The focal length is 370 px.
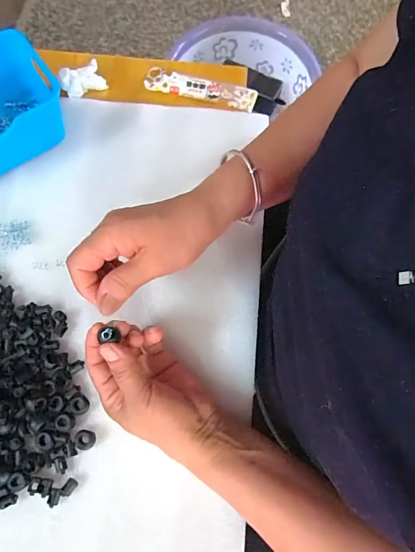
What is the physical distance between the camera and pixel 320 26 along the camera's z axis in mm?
1167

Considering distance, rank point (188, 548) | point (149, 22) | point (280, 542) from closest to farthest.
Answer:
point (280, 542), point (188, 548), point (149, 22)

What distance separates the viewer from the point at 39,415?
12.38 inches

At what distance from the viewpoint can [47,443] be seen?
312mm

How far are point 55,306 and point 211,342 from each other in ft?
0.525

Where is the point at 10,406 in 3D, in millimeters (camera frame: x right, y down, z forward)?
(-173, 115, 309)

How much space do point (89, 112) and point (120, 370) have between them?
1.025ft

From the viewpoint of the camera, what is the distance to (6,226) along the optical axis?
38.1cm

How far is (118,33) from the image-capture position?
3.683ft

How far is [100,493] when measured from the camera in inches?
12.17

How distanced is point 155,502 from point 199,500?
0.038 metres

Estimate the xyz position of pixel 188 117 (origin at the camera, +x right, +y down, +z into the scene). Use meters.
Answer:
(-0.024, -0.181, 0.442)

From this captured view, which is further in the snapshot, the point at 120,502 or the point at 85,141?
the point at 85,141

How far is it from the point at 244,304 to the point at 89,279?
160 millimetres

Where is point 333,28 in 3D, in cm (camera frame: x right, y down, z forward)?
(37.0, -72.9, 117.0)

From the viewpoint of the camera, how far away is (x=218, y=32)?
747 mm

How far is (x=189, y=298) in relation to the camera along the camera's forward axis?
14.51 inches

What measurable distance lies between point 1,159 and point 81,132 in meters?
0.091

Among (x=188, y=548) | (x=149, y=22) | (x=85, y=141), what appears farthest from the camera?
(x=149, y=22)

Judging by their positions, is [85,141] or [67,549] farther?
[85,141]

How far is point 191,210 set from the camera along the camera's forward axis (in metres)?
0.277

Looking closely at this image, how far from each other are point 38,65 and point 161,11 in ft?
3.215
